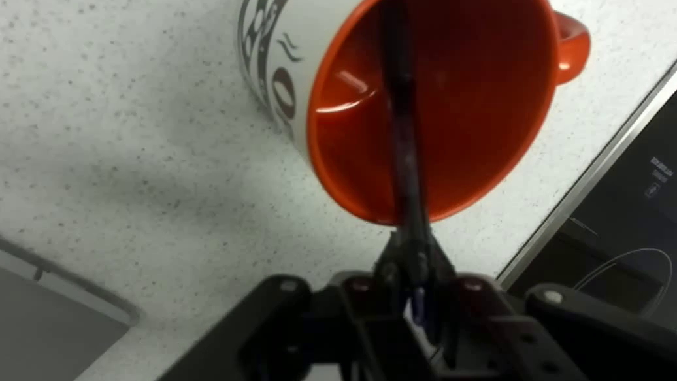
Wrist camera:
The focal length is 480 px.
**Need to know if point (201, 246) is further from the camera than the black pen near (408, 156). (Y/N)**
Y

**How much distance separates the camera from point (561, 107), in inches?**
Approx. 11.7 inches

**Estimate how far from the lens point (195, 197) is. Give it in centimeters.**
Approx. 23.4 centimeters

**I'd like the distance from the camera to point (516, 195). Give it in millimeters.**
Approx. 324 millimeters

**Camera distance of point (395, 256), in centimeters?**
Approx. 14.9 centimeters

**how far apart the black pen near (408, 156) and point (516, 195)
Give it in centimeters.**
Approx. 19.6 centimeters

